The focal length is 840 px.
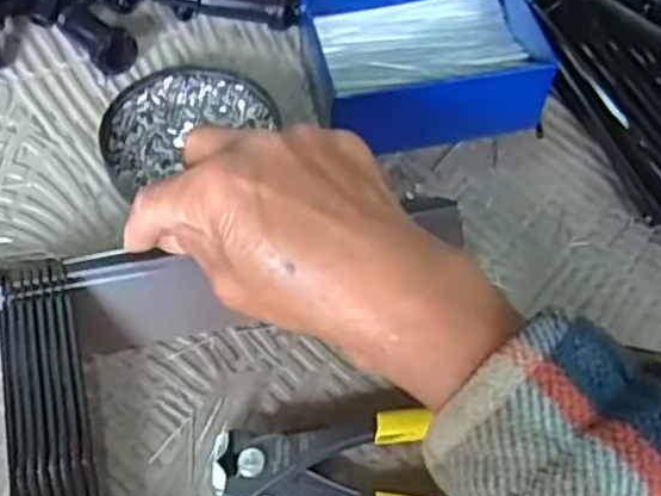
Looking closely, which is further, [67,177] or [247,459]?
[67,177]

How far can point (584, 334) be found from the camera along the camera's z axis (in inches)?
10.57

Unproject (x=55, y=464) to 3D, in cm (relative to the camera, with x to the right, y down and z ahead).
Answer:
(-10.0, 7.9, 30.8)

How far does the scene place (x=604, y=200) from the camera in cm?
40.2

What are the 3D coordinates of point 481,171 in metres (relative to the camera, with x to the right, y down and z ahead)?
(0.074, -0.038, 0.408)

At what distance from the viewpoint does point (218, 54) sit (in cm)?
44.7

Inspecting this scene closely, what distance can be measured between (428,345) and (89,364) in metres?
0.15

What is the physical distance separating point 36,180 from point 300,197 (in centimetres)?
17.7

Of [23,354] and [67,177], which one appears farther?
[67,177]

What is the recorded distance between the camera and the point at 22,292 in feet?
1.08

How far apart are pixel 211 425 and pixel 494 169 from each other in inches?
7.24

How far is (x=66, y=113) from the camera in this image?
421mm

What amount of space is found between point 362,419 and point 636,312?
133mm

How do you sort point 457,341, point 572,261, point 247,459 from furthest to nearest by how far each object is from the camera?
point 572,261
point 247,459
point 457,341

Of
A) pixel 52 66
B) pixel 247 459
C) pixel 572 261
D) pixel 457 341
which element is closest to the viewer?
pixel 457 341

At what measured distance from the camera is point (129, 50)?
0.43 m

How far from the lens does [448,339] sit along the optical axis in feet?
0.87

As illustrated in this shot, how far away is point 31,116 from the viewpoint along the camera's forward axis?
0.42 m

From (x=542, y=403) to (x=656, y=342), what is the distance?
0.440ft

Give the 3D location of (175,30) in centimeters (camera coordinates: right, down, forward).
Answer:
(-8.5, -11.9, 45.6)

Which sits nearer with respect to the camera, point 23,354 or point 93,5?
point 23,354

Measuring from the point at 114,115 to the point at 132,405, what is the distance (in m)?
0.15

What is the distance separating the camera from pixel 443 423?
261 millimetres
